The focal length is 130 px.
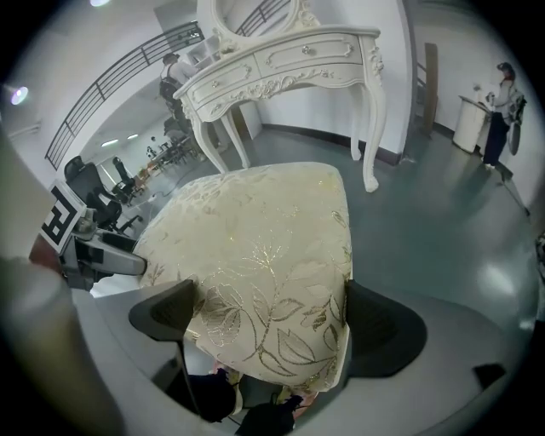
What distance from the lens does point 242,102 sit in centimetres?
48.8

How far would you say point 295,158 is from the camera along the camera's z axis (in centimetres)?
108.6

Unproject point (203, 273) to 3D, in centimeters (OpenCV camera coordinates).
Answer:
(-6.0, 5.0, 9.8)

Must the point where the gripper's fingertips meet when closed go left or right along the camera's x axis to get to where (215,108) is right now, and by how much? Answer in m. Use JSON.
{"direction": "left", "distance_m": 0.274}

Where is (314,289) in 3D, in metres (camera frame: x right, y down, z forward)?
(0.029, 0.050, 0.078)

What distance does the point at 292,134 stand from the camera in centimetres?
150.8

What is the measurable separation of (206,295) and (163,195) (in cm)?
215.8

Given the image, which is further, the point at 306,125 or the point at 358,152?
the point at 306,125

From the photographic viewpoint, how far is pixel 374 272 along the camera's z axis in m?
0.420

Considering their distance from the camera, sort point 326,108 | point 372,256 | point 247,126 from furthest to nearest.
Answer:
point 247,126, point 326,108, point 372,256

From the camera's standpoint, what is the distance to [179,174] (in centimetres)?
188.1

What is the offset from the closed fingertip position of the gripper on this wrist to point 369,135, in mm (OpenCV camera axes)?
(452, -425, 339)

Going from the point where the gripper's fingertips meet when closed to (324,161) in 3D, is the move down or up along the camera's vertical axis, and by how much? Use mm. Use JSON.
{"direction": "up", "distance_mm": 503}

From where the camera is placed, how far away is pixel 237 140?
948mm

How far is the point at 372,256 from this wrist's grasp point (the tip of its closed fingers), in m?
0.578

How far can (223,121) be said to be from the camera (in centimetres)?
82.1

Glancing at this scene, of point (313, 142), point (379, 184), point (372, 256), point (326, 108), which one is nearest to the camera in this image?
point (372, 256)

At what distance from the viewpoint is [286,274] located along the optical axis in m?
0.090

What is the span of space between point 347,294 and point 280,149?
1459mm

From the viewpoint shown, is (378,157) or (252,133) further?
(252,133)

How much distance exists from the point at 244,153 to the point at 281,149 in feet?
1.469

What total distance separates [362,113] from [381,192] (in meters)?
0.579

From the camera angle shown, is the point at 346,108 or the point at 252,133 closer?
the point at 346,108

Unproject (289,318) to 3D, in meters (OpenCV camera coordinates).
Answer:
(0.011, 0.066, 0.069)

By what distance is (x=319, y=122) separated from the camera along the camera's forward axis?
1.104 meters

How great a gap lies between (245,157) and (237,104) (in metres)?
0.597

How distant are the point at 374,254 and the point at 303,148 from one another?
1124 mm
